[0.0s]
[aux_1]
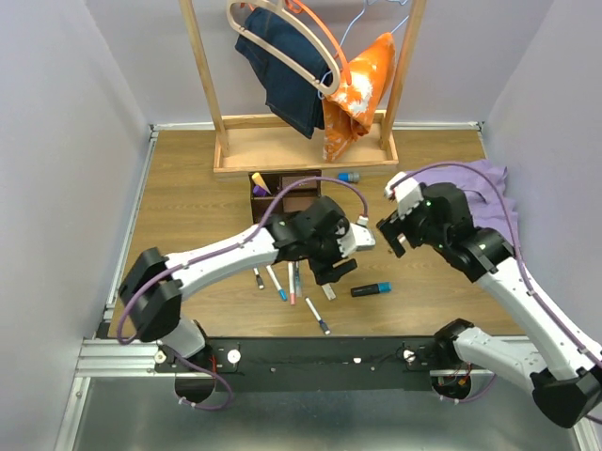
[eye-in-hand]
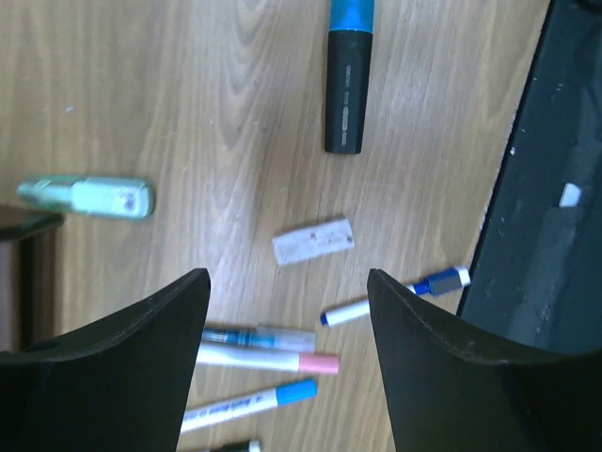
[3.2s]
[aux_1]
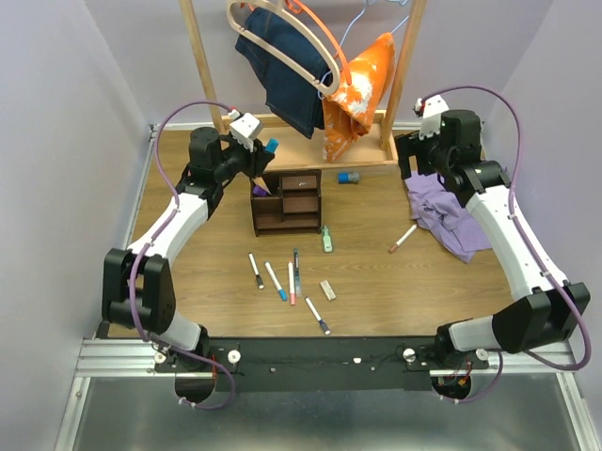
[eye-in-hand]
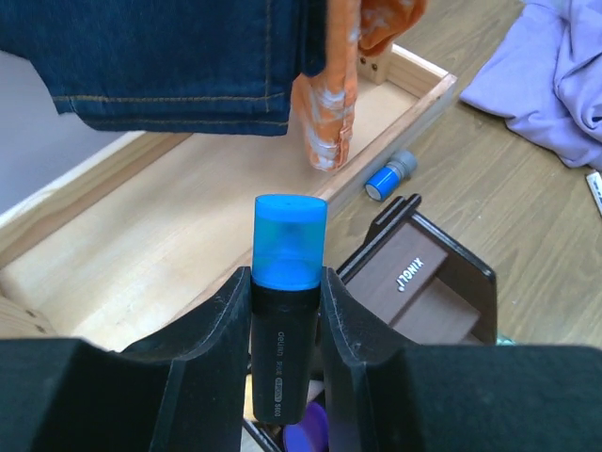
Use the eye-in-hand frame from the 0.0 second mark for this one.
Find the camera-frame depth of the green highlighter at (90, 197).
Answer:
0.237 metres from the camera.
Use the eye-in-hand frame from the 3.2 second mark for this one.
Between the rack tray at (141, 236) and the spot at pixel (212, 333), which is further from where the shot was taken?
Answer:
The rack tray at (141, 236), by depth.
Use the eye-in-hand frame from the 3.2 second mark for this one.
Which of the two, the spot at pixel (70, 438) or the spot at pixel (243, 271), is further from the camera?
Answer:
It would be the spot at pixel (243, 271).
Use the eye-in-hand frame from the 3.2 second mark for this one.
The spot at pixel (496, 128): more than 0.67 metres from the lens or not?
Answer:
nope
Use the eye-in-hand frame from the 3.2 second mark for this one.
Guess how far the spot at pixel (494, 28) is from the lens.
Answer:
0.599 metres from the camera.
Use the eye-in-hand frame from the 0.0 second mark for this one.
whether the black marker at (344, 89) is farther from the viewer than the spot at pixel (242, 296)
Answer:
nope
